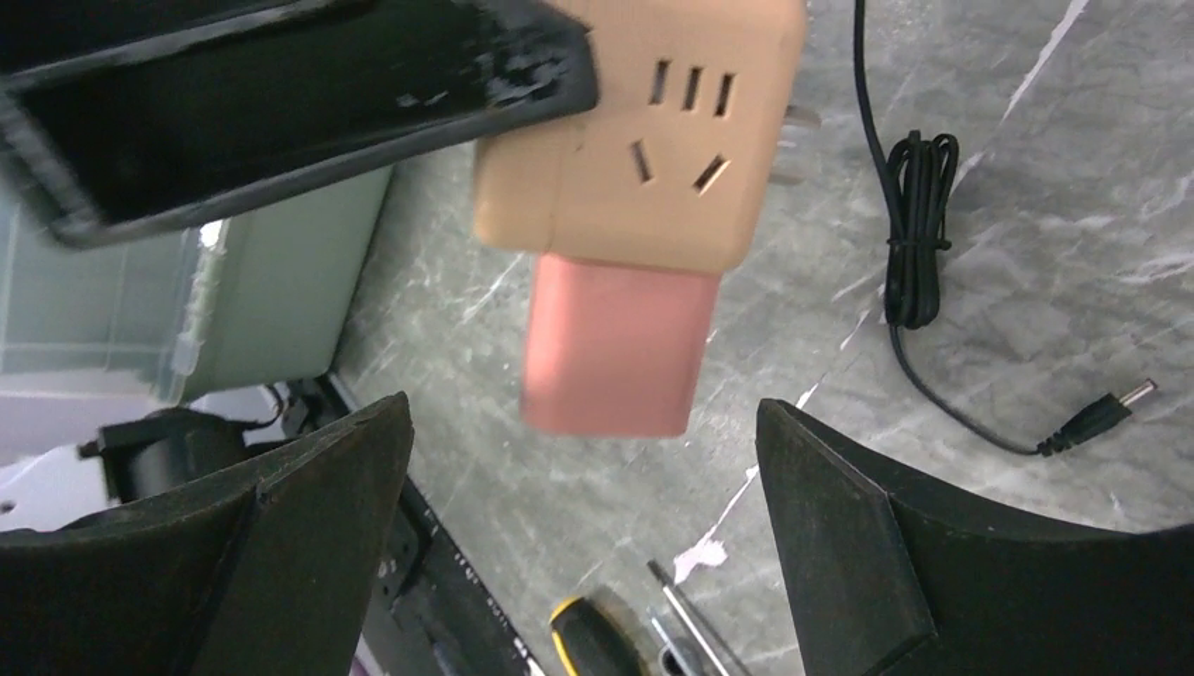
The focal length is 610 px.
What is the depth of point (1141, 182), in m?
0.181
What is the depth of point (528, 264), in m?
0.343
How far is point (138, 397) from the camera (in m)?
0.380
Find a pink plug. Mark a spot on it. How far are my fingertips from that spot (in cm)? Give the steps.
Where the fingertips would meet: pixel (584, 412), depth ~ 14.9 cm
Pink plug: pixel (613, 345), depth ~ 13.3 cm
Ahead = object depth - fingertip depth = 13.3 - 14.9 = -1.6 cm
Right of the fingertips ~ 0.7 cm
Down from the fingertips ~ -1.6 cm
Straight-line distance = sqrt(ahead**2 + right**2 + down**2) = sqrt((-1.6)**2 + 0.7**2 + (-1.6)**2) = 2.4 cm
